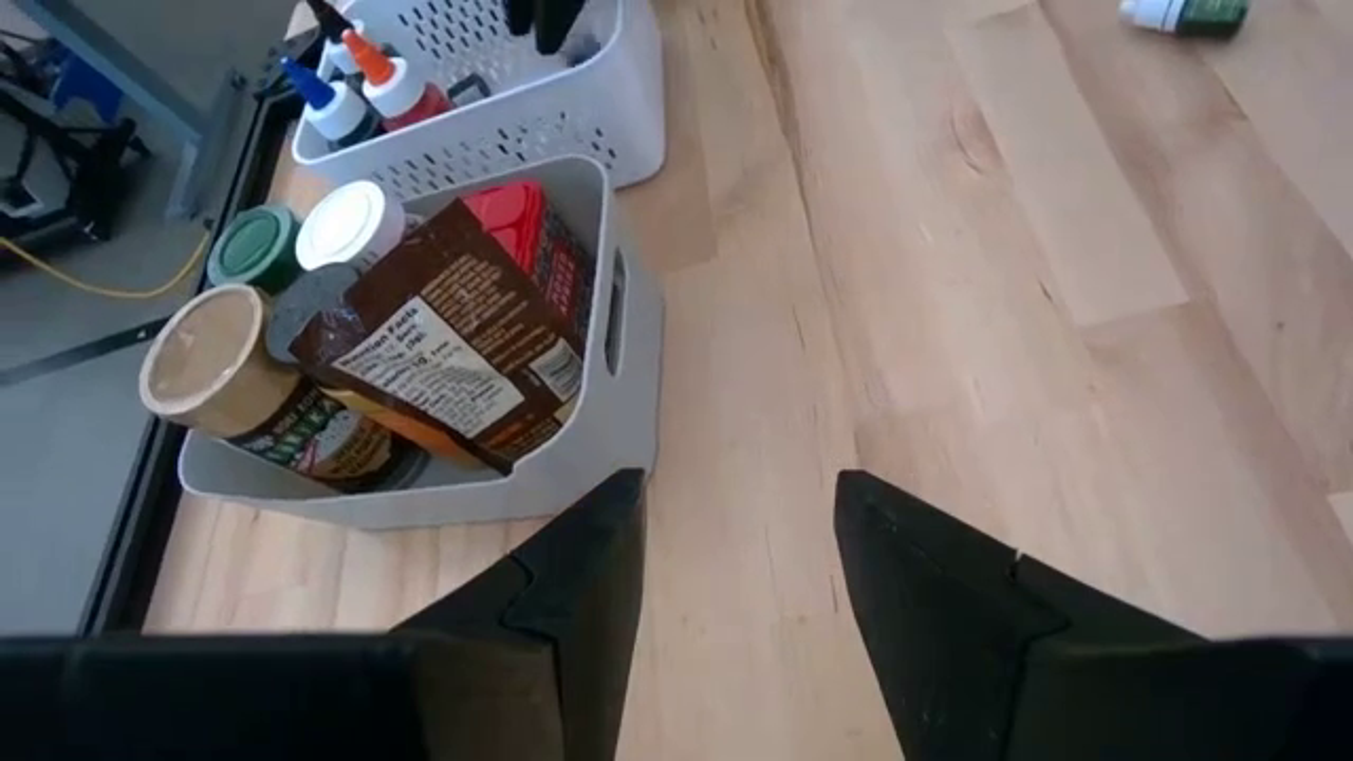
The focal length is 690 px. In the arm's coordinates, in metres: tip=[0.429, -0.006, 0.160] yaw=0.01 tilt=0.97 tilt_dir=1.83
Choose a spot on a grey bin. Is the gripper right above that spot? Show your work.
Grey bin: at (603, 402)
Going straight down, the gripper lands at: (874, 679)
Offset right in the image ≈ -0.075 m
Offset up in the image ≈ 0.088 m
Image right, in the arm's axes = (cos(yaw), sin(yaw)) = (cos(0.01), sin(0.01)) = (1.000, 0.010)
Image up, in the arm's axes = (-sin(yaw), cos(yaw)) = (-0.010, 1.000)
Move = offset right * image right + offset up * image up = -0.075 * (1.000, 0.010) + 0.088 * (-0.010, 1.000) = (-0.076, 0.087) m
Target = tip + move = (0.429, -0.006) + (-0.076, 0.087) = (0.353, 0.081) m
Length of the move = sqrt((-0.076)^2 + 0.087^2) = 0.116 m
Lined up (within 0.02 m)? 0.116 >= 0.02, so no
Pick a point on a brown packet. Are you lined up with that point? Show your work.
Brown packet: at (451, 337)
Going straight down, the gripper lands at: (874, 679)
Offset right in the image ≈ -0.125 m
Offset up in the image ≈ 0.110 m
Image right, in the arm's axes = (cos(yaw), sin(yaw)) = (cos(0.01), sin(0.01)) = (1.000, 0.010)
Image up, in the arm's axes = (-sin(yaw), cos(yaw)) = (-0.010, 1.000)
Move = offset right * image right + offset up * image up = -0.125 * (1.000, 0.010) + 0.110 * (-0.010, 1.000) = (-0.126, 0.109) m
Target = tip + move = (0.429, -0.006) + (-0.126, 0.109) = (0.303, 0.103) m
Length of the move = sqrt((-0.126)^2 + 0.109^2) = 0.167 m
Lined up (within 0.02 m)? 0.167 >= 0.02, so no
